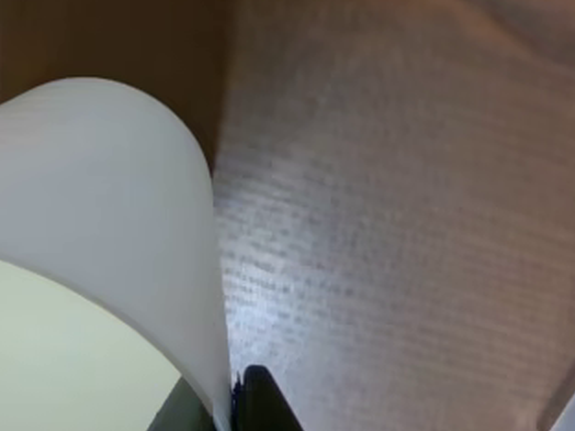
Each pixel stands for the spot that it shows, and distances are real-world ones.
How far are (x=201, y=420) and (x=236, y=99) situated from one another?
8.5 cm

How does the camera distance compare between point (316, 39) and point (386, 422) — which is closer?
point (316, 39)

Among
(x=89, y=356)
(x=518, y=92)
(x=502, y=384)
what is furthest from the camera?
(x=502, y=384)

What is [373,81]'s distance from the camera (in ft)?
0.460

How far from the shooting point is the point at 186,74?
137 mm

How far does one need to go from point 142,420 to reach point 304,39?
0.088 m

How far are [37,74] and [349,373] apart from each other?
12.5 cm

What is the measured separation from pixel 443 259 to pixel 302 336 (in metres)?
0.046

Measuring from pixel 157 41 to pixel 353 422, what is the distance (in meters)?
0.136

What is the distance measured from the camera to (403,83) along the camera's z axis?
0.462 ft

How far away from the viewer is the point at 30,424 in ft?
0.355

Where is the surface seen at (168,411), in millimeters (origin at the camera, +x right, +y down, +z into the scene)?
(-15, 25, 76)

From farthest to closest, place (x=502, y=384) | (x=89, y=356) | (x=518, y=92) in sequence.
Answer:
(x=502, y=384) → (x=518, y=92) → (x=89, y=356)

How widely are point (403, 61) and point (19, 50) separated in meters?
0.089

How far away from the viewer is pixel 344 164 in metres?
0.151

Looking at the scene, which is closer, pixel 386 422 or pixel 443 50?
pixel 443 50

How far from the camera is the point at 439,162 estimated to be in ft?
0.498

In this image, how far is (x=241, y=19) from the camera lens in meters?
0.131

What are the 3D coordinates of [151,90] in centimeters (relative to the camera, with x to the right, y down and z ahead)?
(-3.3, -3.0, 13.9)

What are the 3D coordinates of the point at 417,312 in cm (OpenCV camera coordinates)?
(3.6, 2.7, 17.6)

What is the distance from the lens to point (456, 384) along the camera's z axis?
0.192 meters

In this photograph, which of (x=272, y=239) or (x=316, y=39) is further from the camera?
(x=272, y=239)

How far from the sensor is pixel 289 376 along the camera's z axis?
189 mm
